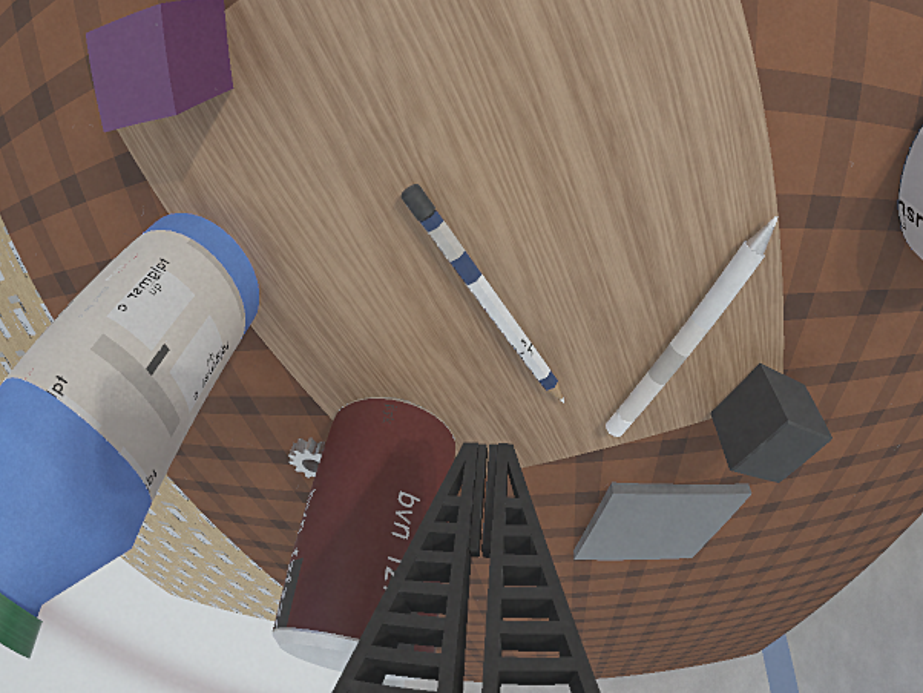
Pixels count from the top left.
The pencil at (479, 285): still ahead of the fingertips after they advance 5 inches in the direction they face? No.
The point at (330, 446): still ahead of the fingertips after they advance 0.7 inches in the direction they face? Yes.
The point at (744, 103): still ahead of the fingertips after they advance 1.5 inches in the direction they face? Yes.
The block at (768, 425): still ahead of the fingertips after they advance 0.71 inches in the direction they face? Yes.
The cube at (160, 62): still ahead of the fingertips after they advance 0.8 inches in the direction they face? Yes.
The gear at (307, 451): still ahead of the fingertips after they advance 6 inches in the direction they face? No.
